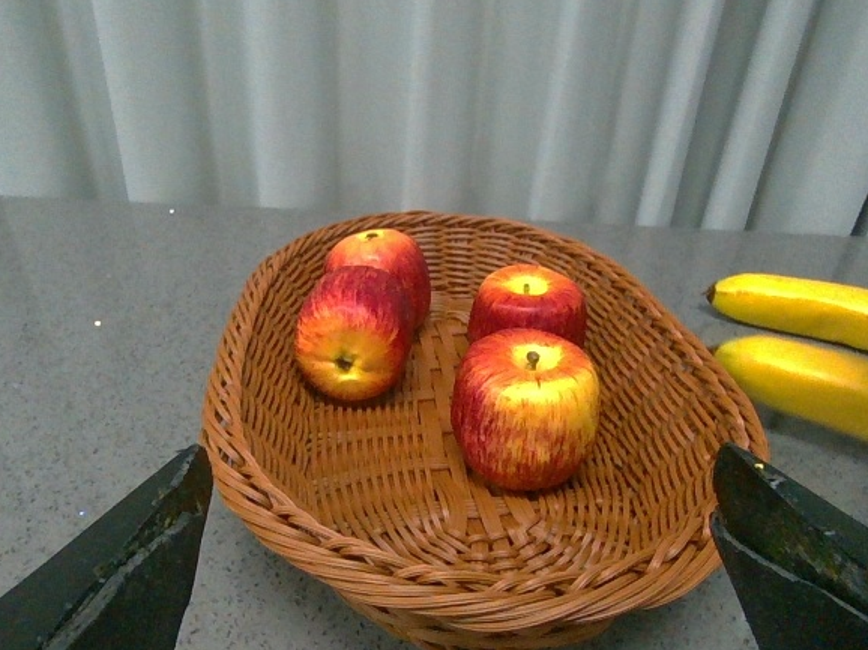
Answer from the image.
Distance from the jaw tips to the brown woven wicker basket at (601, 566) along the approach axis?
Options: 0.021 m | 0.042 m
0.042 m
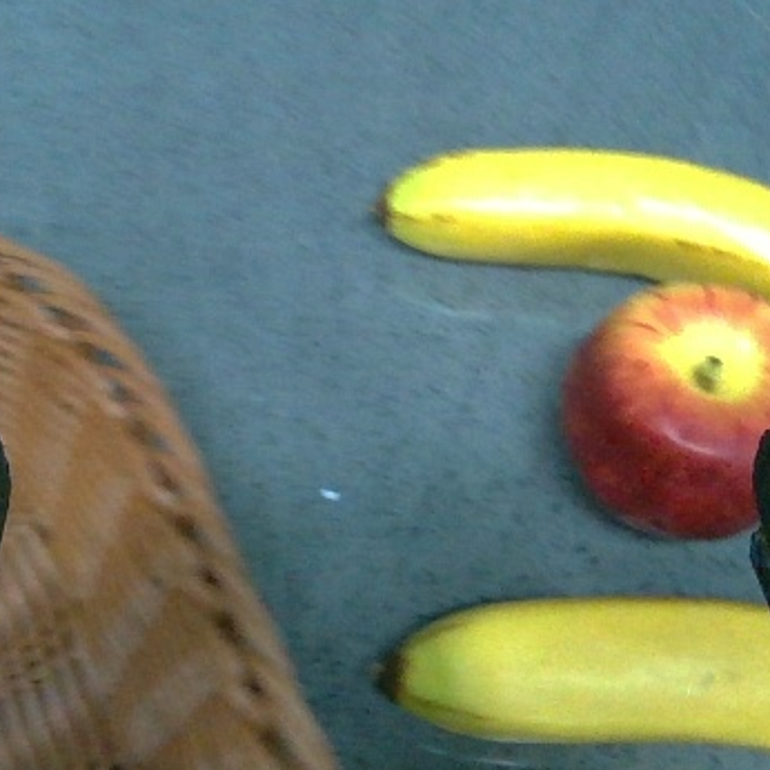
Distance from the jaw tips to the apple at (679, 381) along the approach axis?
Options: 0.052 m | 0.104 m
0.104 m
